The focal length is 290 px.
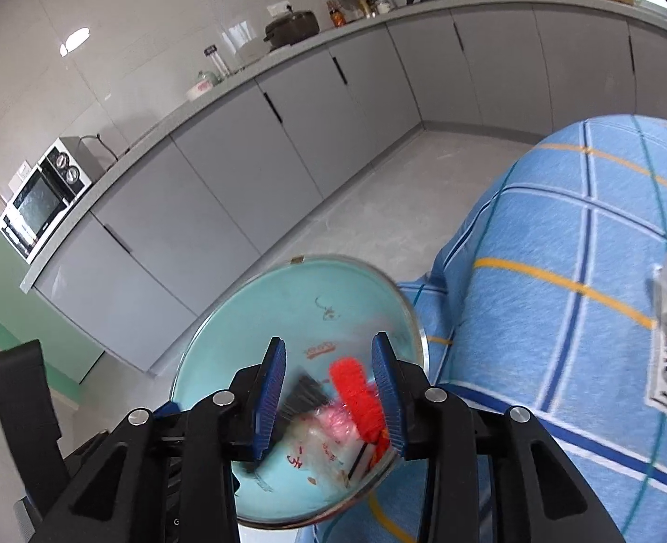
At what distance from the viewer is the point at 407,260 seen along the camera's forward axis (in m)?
1.02

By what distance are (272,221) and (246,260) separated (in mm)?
202

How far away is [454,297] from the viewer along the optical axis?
0.939 ft

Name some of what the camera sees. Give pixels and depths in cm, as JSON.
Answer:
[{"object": "tablecloth", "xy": [564, 338], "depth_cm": 10.7}]

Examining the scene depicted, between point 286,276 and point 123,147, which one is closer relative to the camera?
point 286,276

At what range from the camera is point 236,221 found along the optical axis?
1116mm

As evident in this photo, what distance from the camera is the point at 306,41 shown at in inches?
36.97

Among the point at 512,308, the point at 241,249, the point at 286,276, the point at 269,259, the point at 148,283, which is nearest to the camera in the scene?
the point at 512,308

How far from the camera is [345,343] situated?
336 mm

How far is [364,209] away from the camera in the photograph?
1.31 meters

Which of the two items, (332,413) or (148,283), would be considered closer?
(332,413)

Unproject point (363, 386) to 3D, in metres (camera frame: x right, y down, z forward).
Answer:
(0.035, 0.132, 0.317)

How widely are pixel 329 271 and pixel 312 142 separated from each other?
43.13 inches

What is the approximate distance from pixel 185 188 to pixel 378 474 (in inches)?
42.00

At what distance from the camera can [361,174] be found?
4.717 ft

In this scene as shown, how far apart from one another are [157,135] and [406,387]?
41.62 inches

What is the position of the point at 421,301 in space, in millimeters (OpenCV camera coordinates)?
(136, 46, 433)

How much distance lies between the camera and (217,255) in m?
1.12
